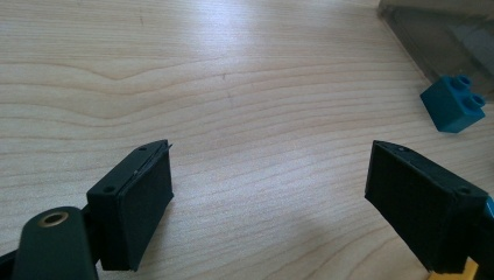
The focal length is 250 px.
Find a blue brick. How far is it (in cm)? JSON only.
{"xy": [453, 103], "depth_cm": 15.4}
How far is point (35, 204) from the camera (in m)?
0.092
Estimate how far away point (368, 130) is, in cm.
15.0
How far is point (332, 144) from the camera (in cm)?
13.8
